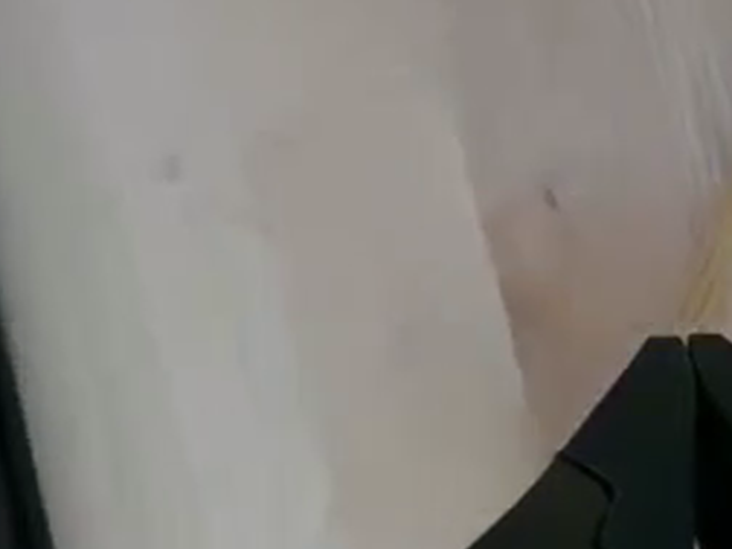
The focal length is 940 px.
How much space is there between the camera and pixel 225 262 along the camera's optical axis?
0.228 meters

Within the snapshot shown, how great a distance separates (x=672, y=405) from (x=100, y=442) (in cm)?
17.8

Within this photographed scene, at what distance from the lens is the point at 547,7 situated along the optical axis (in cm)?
20.8

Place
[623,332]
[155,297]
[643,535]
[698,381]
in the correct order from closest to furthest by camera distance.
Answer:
[643,535], [698,381], [623,332], [155,297]

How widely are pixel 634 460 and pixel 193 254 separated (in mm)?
169

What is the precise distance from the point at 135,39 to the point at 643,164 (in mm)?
121

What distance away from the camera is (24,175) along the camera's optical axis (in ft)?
0.785

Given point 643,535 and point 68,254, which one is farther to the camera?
point 68,254

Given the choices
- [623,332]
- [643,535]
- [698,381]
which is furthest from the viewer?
[623,332]

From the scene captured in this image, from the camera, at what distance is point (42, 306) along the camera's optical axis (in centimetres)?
23.9

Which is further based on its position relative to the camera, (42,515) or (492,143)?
(42,515)

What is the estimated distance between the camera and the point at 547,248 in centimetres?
21.0

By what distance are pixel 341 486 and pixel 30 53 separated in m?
0.123

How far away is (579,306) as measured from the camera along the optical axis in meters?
0.208

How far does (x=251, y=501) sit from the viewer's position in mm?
228

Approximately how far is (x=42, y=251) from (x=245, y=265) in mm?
48

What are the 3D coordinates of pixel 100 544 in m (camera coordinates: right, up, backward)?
(-0.058, -0.061, -0.237)

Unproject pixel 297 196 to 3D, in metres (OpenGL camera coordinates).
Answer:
(-0.014, 0.018, -0.224)

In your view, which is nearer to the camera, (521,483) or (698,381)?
(698,381)

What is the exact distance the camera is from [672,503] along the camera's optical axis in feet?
0.216

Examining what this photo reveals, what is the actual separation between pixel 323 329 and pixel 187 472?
4.5cm

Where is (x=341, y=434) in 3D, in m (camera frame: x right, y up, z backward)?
(-0.004, -0.036, -0.223)

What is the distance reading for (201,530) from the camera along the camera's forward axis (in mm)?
231
